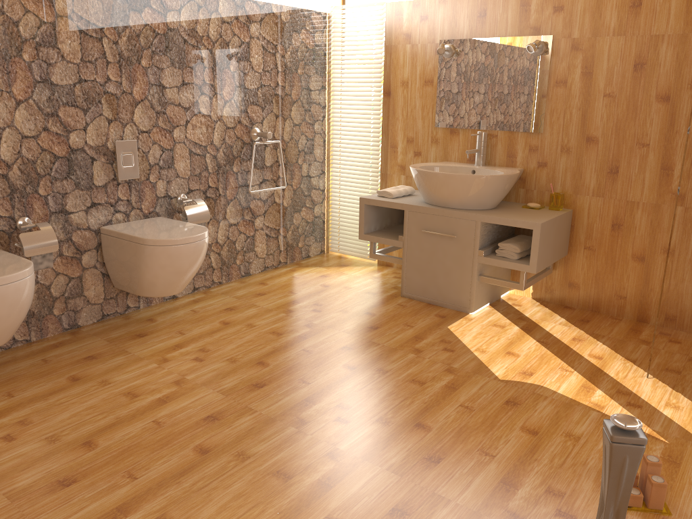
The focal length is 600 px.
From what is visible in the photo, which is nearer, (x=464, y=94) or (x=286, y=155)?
(x=464, y=94)

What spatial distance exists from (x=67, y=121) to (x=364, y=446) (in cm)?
202

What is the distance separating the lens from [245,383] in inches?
99.3

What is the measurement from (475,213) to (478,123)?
27.6 inches

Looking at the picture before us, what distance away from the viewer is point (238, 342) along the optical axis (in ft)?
9.61

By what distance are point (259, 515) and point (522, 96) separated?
2.70 m

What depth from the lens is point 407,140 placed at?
13.0 feet

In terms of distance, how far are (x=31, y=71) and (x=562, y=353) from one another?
2.75 m

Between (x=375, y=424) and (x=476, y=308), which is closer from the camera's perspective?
(x=375, y=424)

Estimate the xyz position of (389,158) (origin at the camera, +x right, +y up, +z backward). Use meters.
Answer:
(0.30, 0.69, -4.08)

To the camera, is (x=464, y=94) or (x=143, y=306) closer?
(x=143, y=306)

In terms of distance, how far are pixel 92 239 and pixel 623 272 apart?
282 centimetres

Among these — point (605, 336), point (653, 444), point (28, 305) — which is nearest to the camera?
point (653, 444)

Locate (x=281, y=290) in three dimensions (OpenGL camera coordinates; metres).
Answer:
(-0.40, -0.19, -3.70)

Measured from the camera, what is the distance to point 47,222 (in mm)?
2741

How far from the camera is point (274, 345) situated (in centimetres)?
290

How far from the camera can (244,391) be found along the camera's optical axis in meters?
2.46

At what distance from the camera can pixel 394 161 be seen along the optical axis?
4.06 metres

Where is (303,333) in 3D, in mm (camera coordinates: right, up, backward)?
(-219, -377, -3057)

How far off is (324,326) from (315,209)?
141cm

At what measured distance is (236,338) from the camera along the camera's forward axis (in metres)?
2.98

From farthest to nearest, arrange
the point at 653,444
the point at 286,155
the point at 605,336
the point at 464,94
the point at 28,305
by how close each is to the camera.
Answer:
the point at 286,155
the point at 464,94
the point at 605,336
the point at 28,305
the point at 653,444

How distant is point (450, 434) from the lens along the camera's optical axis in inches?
85.4
